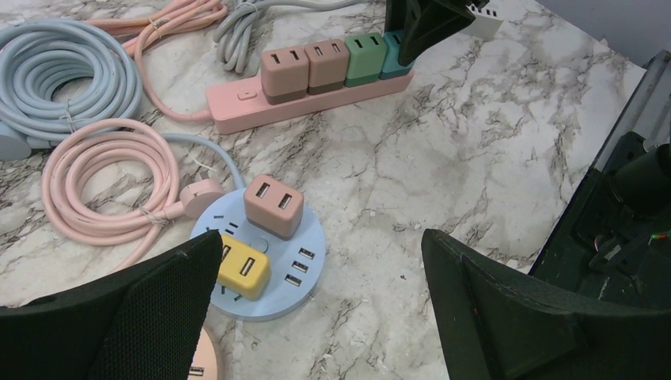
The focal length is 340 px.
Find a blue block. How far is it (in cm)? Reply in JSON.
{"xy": [395, 70], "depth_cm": 36.9}
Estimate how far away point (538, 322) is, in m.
0.067
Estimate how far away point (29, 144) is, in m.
0.291
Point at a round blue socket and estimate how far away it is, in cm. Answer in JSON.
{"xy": [297, 255], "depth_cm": 27.5}
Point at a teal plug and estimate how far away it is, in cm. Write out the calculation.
Location: (366, 45)
Endpoints: (365, 34), (365, 83)
Size in pixels = 83 - 34 = 49 px
Real size ~ 4.8 cm
Distance from the camera = focal length * real size / size in pixels = 340 * 4.8 / 49 = 33.3 cm
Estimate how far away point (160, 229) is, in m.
0.288
